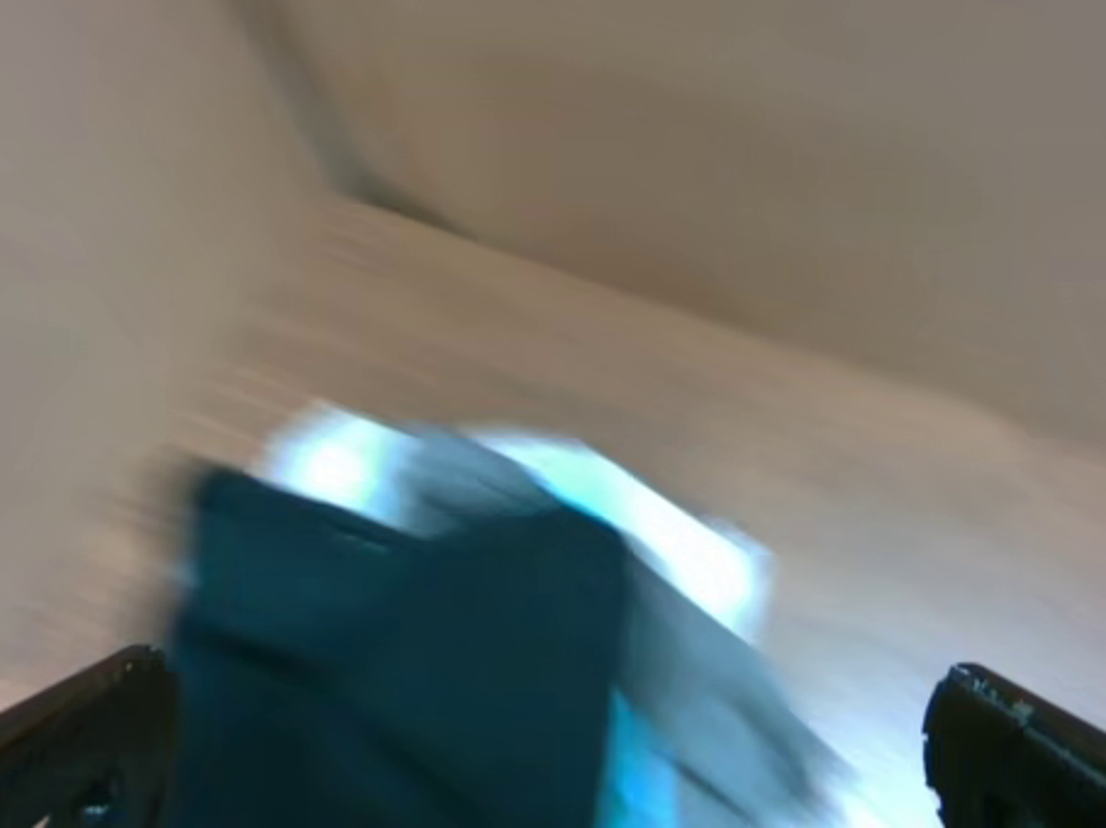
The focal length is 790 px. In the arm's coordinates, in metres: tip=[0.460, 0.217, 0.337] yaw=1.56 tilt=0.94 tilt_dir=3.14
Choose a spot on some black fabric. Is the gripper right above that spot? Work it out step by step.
Black fabric: at (395, 661)
Where the gripper would land: (566, 797)
Error right in the picture ≈ -0.079 m
Error up in the picture ≈ 0.055 m
Picture right, in the arm's axes = (cos(yaw), sin(yaw)) = (cos(1.56), sin(1.56)) = (0.011, 1.000)
Picture up, in the arm's axes = (-sin(yaw), cos(yaw)) = (-1.000, 0.011)
Move = error right × picture right + error up × picture up = -0.079 × (0.011, 1.000) + 0.055 × (-1.000, 0.011) = (-0.056, -0.078) m
Goal = tip + move = (0.460, 0.217) + (-0.056, -0.078) = (0.404, 0.139) m
Distance to move = √((-0.056)² + (-0.078)²) = 0.096 m
Lined up (within 0.02 m)? 0.096 ≥ 0.02, so no
